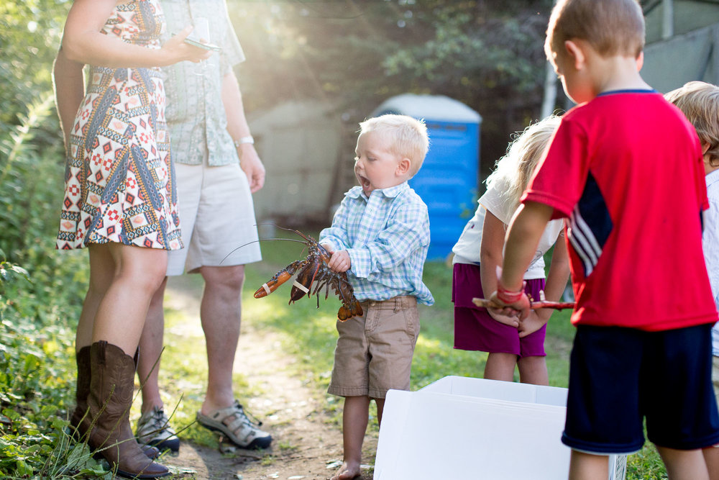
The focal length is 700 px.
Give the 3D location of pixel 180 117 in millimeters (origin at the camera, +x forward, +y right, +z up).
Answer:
(2910, -751, 511)

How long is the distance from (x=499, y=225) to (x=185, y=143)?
135 cm

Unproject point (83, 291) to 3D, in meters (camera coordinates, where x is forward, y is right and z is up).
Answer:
(5.41, -2.15, -0.40)

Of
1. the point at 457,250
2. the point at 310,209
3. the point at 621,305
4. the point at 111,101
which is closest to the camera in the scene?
the point at 621,305

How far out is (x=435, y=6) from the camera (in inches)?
476

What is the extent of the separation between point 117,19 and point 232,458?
1.71 meters

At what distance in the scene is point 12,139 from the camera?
15.7ft

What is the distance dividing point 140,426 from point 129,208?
1.00m

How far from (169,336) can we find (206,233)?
232 centimetres

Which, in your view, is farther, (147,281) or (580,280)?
(147,281)

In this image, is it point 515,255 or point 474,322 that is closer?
point 515,255

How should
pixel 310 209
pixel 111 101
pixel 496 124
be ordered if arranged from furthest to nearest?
pixel 310 209
pixel 496 124
pixel 111 101

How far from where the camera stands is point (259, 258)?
3.12 m

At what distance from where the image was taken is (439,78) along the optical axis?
1139cm

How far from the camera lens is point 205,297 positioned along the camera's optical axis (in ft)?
9.91

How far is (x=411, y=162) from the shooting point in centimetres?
263

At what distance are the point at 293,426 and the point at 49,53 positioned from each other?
4431mm

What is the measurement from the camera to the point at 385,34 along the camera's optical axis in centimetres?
1230

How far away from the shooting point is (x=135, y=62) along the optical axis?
2.26 metres

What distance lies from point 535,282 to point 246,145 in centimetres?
149

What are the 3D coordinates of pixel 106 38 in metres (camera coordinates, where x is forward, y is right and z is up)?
(2.23, -0.81, 0.65)

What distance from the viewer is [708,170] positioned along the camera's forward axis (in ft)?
7.66

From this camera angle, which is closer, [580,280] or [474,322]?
[580,280]
